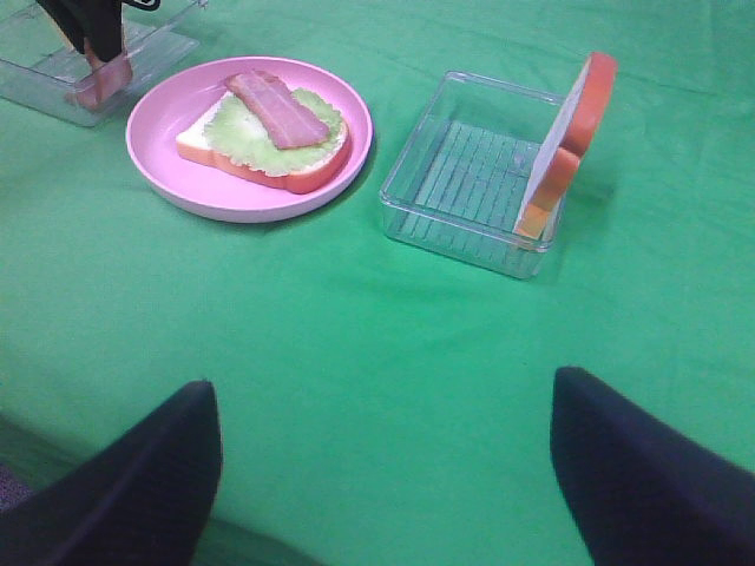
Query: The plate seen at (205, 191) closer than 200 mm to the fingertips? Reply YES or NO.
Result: NO
